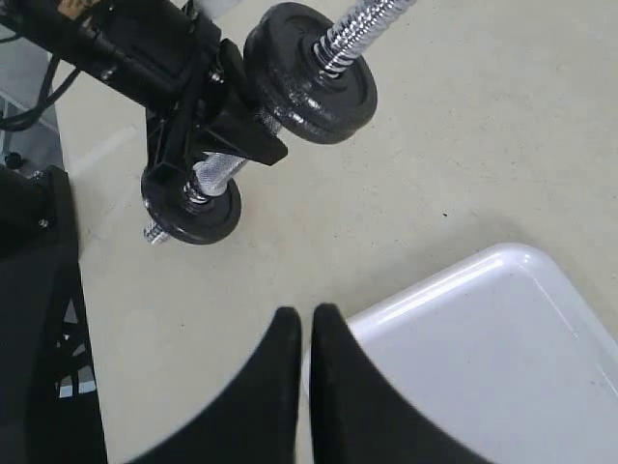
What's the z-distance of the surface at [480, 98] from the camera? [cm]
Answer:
42.9 centimetres
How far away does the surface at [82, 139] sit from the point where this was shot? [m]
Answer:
0.614 metres
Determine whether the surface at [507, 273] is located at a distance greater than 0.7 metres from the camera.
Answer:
No
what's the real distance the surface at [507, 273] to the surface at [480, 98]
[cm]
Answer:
16.6 centimetres
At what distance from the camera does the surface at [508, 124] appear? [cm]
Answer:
40.7 centimetres
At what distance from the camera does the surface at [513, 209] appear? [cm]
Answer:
37.2 centimetres
